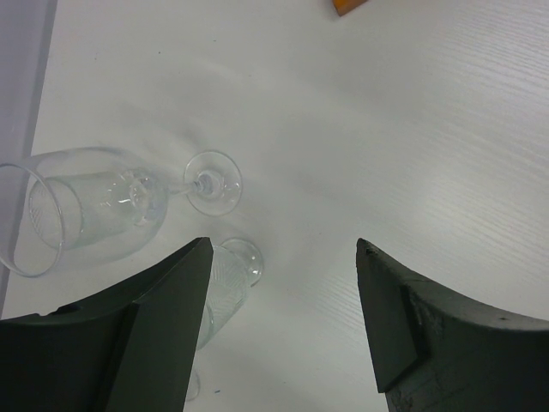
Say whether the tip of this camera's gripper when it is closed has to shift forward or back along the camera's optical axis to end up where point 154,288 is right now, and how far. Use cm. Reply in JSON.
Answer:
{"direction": "back", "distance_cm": 5.9}

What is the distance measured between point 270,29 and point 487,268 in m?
0.282

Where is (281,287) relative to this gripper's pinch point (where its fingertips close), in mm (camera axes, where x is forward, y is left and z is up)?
(197, -2, -64)

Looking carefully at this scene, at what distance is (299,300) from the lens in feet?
1.123

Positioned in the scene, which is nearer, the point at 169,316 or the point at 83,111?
the point at 169,316

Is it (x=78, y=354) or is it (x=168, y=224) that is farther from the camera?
(x=168, y=224)

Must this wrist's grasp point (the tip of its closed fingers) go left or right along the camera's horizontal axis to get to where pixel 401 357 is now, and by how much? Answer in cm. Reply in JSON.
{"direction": "right", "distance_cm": 3.2}

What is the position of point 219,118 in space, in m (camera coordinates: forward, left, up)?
(0.337, 0.060, 0.088)

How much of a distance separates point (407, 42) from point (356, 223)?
157 mm

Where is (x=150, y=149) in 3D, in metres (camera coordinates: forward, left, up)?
(0.372, 0.143, 0.063)

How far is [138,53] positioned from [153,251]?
22.1 cm

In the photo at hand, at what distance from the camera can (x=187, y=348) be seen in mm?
116

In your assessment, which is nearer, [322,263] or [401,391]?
[401,391]

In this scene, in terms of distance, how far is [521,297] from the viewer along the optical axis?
0.897 feet

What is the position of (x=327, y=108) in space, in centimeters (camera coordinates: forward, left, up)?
(30.0, -4.3, 8.8)

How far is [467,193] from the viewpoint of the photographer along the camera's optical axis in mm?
274

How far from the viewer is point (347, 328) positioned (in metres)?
0.330

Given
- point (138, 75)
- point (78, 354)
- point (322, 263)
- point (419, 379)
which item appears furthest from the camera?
point (138, 75)

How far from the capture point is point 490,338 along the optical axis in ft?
0.167

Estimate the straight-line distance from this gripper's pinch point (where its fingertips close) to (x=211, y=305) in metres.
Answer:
0.130

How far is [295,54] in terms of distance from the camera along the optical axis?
301 millimetres

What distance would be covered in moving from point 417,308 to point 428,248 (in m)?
0.234

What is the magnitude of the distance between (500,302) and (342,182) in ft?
0.548

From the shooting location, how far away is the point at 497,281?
0.277m

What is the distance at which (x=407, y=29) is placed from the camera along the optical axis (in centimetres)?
26.8

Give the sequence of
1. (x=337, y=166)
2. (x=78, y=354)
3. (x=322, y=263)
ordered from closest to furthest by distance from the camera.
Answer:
1. (x=78, y=354)
2. (x=337, y=166)
3. (x=322, y=263)

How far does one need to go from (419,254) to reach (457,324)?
251mm
